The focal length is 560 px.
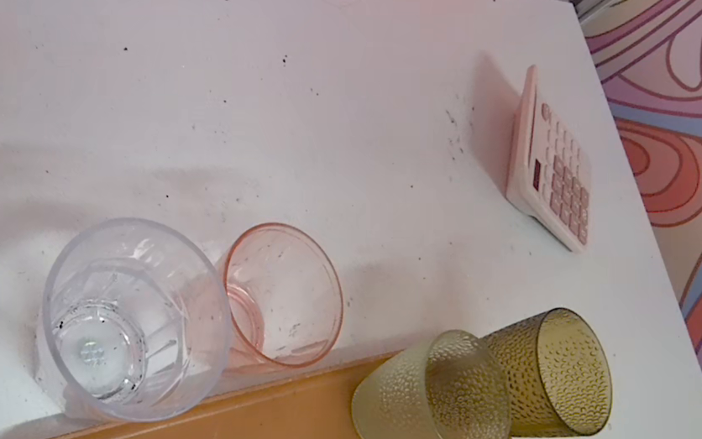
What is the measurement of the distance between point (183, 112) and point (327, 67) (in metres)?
0.146

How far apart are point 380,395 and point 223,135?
0.646 feet

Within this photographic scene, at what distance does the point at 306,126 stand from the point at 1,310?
261mm

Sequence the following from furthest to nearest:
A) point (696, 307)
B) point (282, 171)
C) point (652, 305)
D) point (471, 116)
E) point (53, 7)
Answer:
1. point (696, 307)
2. point (652, 305)
3. point (471, 116)
4. point (282, 171)
5. point (53, 7)

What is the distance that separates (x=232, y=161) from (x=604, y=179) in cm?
48.1

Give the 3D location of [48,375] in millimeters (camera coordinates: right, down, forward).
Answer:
(-158, 75, 263)

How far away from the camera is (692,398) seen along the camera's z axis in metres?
0.678

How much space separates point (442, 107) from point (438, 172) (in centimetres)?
6.6

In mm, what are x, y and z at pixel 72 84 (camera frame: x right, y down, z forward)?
(-172, -78, 339)

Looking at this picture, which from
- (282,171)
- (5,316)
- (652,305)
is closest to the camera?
(5,316)

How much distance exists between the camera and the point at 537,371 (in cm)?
36.2

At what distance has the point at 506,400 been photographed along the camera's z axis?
36.4 cm

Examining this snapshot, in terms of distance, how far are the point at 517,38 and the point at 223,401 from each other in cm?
53.2

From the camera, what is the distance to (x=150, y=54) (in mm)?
384

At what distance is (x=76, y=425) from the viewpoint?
266 mm

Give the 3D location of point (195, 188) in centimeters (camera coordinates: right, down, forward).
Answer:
(-10.4, -1.9, 36.8)

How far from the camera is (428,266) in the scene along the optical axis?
48.6cm

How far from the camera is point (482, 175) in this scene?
57.4cm

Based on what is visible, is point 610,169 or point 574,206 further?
point 610,169

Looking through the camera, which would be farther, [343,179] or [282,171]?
[343,179]

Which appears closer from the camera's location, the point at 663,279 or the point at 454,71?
the point at 454,71

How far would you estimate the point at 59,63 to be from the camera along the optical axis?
338 mm

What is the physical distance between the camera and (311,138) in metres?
0.451
